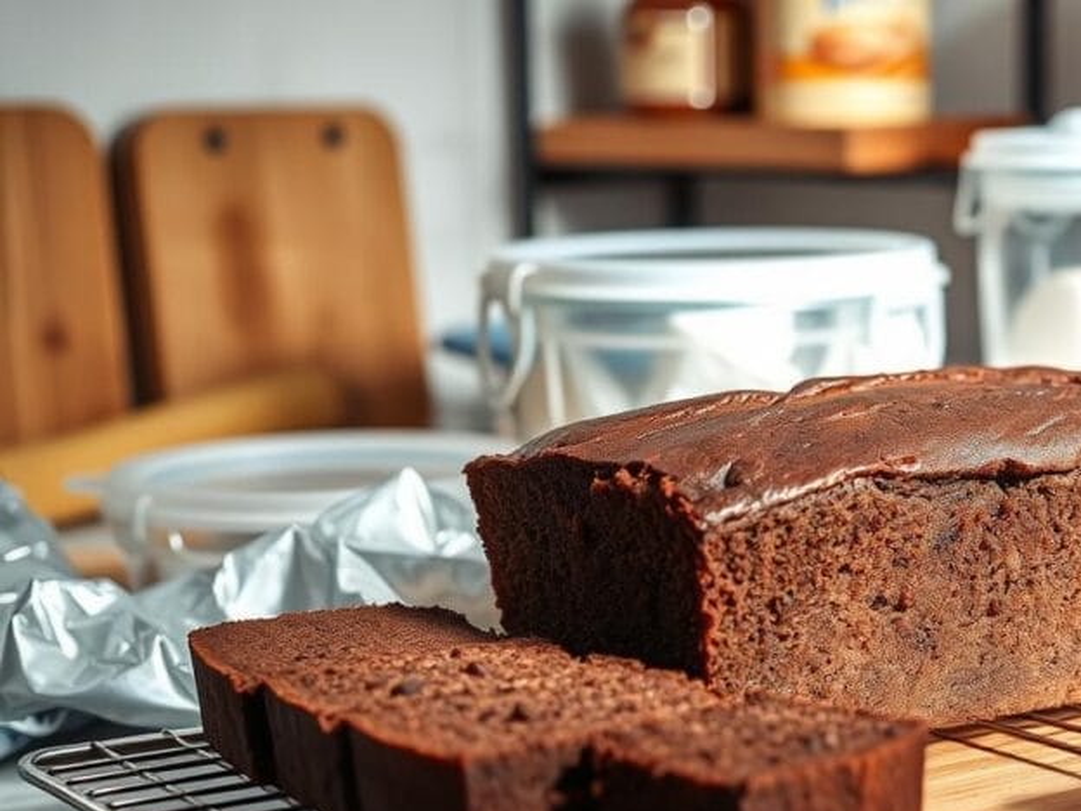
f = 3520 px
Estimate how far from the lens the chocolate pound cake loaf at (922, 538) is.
I'd say 83.8 cm.
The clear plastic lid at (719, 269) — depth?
I'd say 98.9 cm.
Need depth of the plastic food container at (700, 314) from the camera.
It's 99.3 cm away.
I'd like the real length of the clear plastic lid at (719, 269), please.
Probably 13.2 cm.
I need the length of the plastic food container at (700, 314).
About 13.4 cm.
